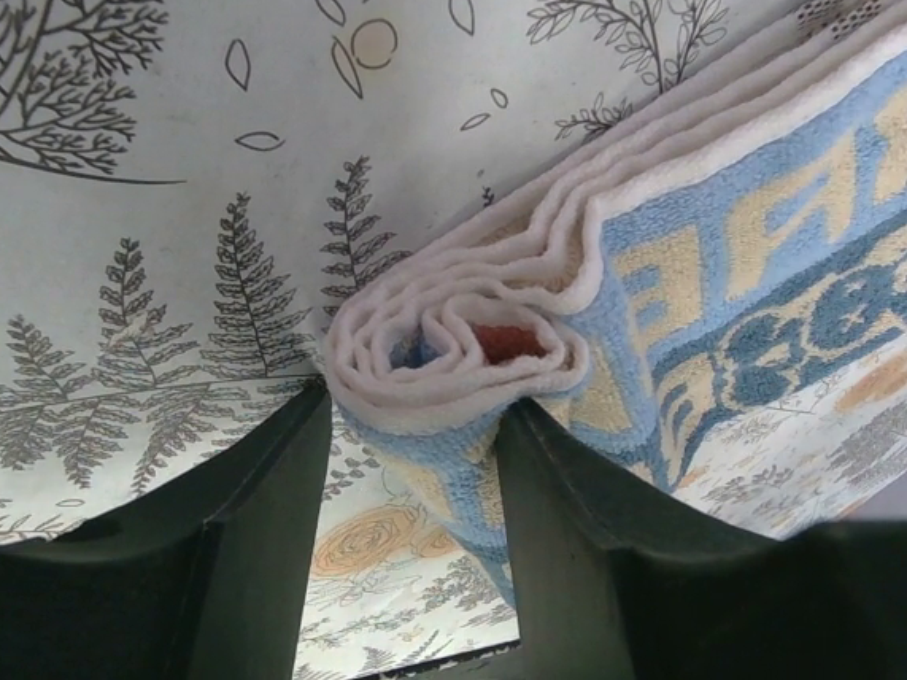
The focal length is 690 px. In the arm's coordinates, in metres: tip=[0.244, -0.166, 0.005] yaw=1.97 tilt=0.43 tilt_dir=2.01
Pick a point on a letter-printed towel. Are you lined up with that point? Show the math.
Letter-printed towel: at (761, 221)
Going straight down, the gripper lands at: (408, 396)
Gap right in the picture ≈ 0.077 m
Gap up in the picture ≈ 0.030 m
Picture right, in the arm's axes = (cos(yaw), sin(yaw)) = (cos(1.97), sin(1.97)) = (-0.389, 0.921)
Picture up, in the arm's axes = (-sin(yaw), cos(yaw)) = (-0.921, -0.389)
Move = gap right × picture right + gap up × picture up = 0.077 × (-0.389, 0.921) + 0.030 × (-0.921, -0.389) = (-0.058, 0.059) m
Target = tip + move = (0.244, -0.166) + (-0.058, 0.059) = (0.186, -0.107) m
Distance to move = √((-0.058)² + 0.059²) = 0.083 m
Lined up (within 0.02 m)? 0.083 ≥ 0.02, so no
